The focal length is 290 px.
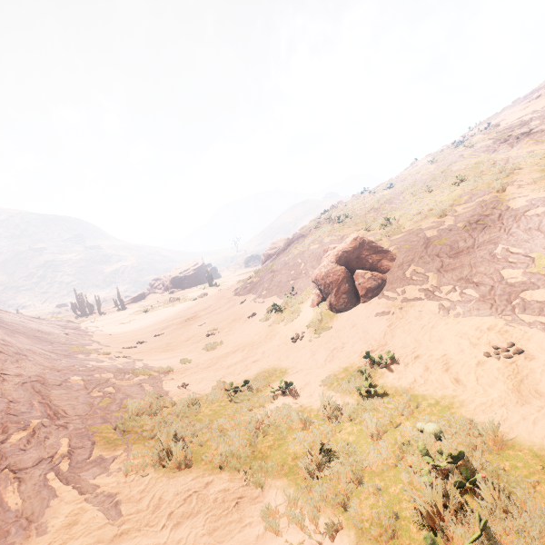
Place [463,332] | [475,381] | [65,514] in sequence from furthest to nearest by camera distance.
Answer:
[463,332] → [475,381] → [65,514]

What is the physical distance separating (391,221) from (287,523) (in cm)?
1534

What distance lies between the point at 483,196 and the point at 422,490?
12084 millimetres

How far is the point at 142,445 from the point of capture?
20.2ft

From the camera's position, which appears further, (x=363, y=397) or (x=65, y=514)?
(x=363, y=397)

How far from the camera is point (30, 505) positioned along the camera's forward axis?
459cm

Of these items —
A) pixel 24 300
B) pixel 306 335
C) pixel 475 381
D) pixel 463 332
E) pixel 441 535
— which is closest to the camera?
pixel 441 535

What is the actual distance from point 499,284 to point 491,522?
6.83 meters

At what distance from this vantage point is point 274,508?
4.55 metres

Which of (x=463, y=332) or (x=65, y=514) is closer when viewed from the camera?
(x=65, y=514)

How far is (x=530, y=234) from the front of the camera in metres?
8.88

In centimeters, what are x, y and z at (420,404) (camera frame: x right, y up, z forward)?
(313, -280, 612)

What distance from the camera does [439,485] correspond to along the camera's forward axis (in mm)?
3950

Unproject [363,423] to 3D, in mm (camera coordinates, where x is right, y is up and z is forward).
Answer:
(1876, -3097, 5955)

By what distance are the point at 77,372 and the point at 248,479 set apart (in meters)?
6.83

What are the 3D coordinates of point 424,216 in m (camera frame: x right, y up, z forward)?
(7.58, 2.77, 14.20)

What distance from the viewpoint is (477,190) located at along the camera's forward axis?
1275 cm

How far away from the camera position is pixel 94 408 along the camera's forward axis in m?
7.14

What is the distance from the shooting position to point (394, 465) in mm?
4831

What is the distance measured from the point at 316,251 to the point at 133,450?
15.4 m

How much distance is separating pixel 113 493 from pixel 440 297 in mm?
9786

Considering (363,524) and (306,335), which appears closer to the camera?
(363,524)

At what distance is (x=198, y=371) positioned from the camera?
11.2 m
